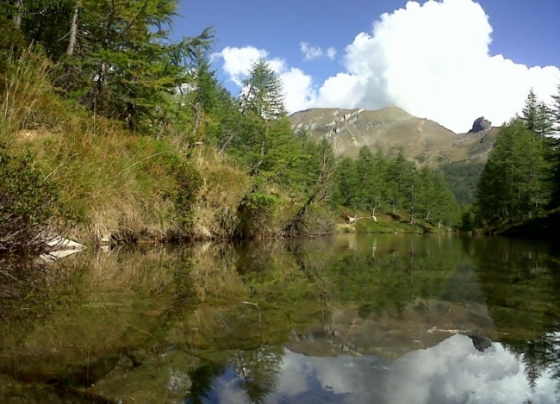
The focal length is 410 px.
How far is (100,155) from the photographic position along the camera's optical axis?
28.8ft

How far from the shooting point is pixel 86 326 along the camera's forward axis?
10.4 ft

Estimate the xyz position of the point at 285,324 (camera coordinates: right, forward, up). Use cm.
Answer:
(5, 364, -109)

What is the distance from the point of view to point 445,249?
16609 mm

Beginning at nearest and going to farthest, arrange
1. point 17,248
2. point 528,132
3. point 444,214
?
point 17,248 → point 528,132 → point 444,214

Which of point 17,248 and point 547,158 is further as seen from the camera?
point 547,158

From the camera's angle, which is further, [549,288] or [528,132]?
[528,132]

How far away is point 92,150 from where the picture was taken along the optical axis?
852 centimetres

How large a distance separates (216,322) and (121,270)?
3.39 meters

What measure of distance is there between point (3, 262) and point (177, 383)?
5.27 meters

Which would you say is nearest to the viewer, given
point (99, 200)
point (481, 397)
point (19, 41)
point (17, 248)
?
point (481, 397)

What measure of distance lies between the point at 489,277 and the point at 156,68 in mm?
10619

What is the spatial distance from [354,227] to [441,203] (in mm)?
29067

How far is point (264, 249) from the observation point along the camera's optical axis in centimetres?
1259

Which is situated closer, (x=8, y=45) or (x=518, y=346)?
(x=518, y=346)

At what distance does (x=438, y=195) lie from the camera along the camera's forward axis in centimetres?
7694

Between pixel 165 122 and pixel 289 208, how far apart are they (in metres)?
7.37

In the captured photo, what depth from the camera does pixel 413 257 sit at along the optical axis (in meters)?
11.3

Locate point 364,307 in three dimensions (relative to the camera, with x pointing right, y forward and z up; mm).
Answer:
(921, 4469, -1152)

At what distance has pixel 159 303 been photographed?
4195 millimetres

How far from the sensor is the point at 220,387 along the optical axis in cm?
228

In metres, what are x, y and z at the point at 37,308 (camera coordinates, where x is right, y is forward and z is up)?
(-2.18, 3.66, -0.96)

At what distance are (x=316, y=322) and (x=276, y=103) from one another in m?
20.0
